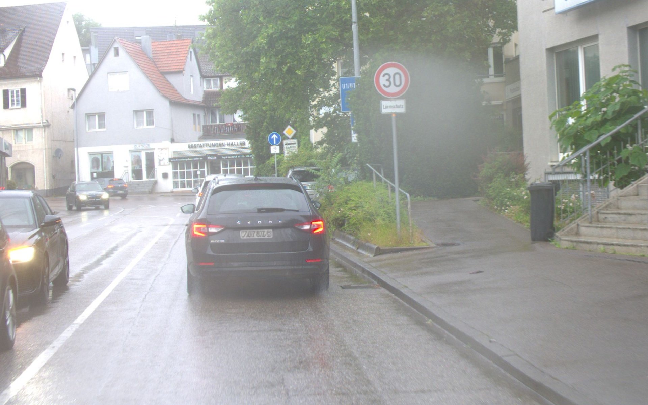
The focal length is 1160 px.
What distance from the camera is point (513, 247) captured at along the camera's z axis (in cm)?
1840

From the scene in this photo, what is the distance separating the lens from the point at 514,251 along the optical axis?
1781cm

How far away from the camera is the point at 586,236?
17.2 m

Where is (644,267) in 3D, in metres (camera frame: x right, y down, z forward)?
(3.88, 0.83, 13.91)

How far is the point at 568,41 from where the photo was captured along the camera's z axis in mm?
23447

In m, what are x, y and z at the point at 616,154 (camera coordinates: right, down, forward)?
(4.68, -0.69, 18.37)

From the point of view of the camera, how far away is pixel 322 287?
45.0 ft

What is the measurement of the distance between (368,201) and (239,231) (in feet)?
31.9

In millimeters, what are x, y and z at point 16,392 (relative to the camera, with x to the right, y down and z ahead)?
(-2229, 1402, 8426)

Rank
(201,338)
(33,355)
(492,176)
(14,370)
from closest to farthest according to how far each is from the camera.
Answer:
(14,370) → (33,355) → (201,338) → (492,176)

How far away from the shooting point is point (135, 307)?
14.0 meters

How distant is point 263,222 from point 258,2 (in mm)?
20085

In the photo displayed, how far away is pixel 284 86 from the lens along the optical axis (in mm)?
35553

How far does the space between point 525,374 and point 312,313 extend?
4575 mm

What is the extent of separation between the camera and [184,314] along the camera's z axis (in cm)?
1310

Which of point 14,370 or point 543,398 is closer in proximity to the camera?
point 543,398

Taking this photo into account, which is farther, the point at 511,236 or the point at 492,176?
the point at 492,176

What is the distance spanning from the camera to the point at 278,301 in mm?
13921

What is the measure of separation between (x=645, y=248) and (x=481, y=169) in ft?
40.6

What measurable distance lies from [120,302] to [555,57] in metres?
12.9

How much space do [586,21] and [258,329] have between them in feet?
44.0

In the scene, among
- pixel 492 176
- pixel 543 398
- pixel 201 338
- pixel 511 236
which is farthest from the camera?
pixel 492 176

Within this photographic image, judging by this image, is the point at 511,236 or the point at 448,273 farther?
the point at 511,236
